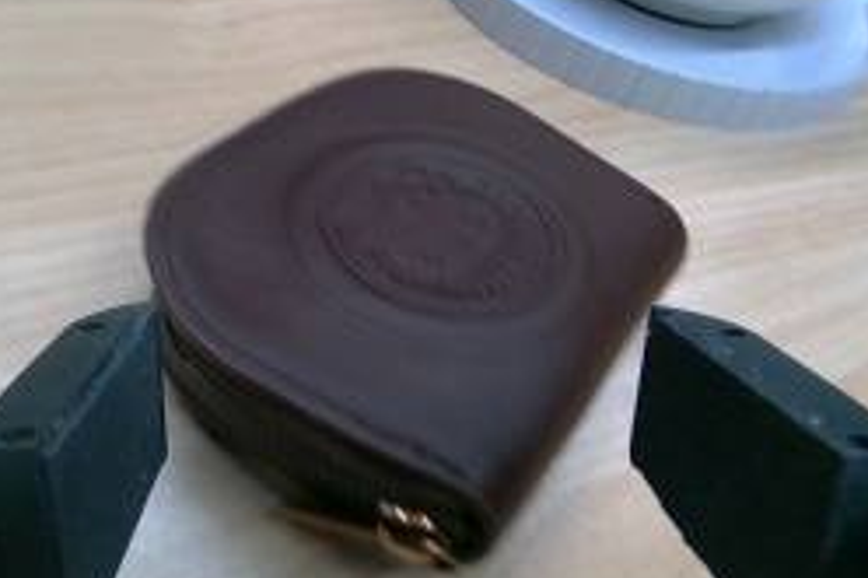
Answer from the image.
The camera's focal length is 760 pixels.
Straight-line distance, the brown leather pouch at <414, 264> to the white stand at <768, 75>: 17.2 cm.
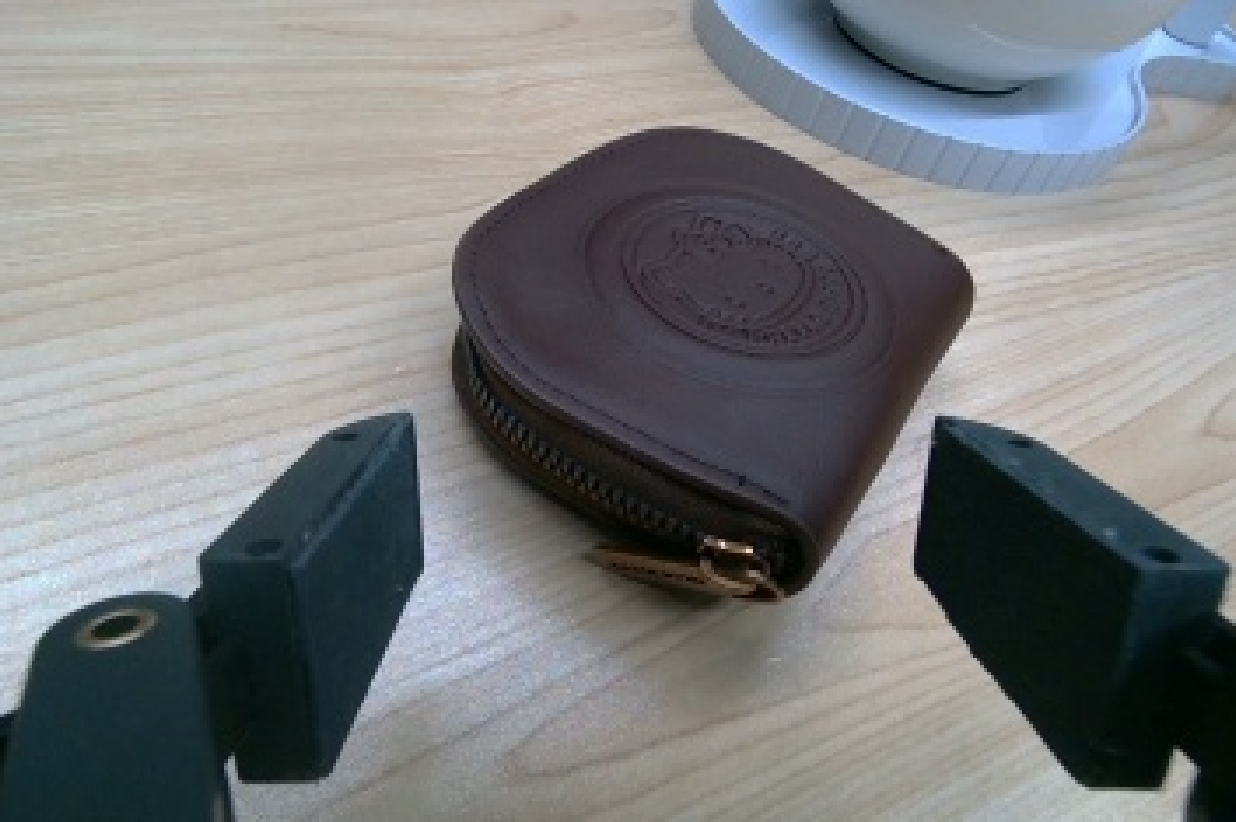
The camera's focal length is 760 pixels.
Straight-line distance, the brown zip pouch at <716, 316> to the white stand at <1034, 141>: 17.2 cm.
